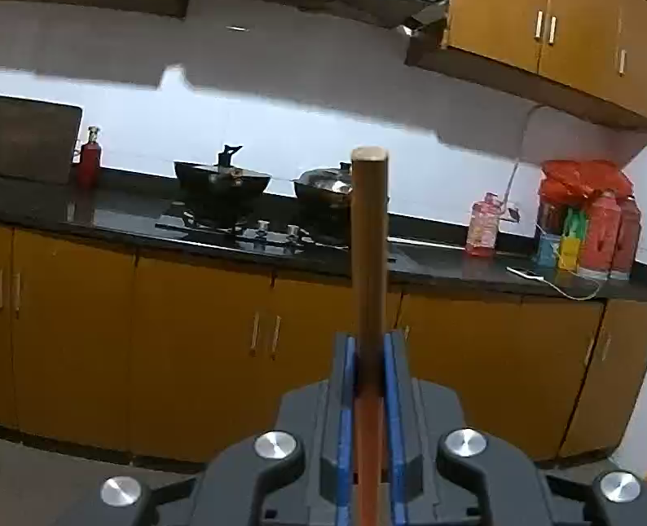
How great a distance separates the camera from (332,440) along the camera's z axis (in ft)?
0.28

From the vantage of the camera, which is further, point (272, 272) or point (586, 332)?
point (586, 332)

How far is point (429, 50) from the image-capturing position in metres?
1.62

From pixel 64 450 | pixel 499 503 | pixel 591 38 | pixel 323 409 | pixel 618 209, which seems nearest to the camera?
pixel 499 503

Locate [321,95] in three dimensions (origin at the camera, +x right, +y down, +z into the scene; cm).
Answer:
(-1.4, -62.1, 179.9)

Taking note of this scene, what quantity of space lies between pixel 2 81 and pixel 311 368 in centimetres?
157.1

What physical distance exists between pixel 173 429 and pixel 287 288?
1.835 feet

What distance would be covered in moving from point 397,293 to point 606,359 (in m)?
0.91

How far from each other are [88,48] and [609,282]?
2175 millimetres

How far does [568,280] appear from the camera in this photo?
5.468 ft

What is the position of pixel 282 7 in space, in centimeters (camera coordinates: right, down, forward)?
(-17.0, -94.7, 170.0)

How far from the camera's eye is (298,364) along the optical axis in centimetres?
141.2

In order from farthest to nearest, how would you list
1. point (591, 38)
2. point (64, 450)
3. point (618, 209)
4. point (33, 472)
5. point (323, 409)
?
point (618, 209), point (591, 38), point (64, 450), point (33, 472), point (323, 409)

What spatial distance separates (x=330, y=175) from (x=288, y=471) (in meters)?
1.52

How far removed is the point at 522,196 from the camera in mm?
2032

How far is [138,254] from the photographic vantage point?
1.26 metres

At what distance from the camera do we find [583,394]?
5.401 ft

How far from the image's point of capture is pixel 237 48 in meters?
1.71

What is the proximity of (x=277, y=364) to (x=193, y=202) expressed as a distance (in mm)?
554

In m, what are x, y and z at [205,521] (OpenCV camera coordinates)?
(-0.017, 0.037, 0.064)

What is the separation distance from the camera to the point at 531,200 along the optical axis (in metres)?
2.04

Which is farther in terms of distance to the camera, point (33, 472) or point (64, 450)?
point (64, 450)

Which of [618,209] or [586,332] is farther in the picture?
[618,209]
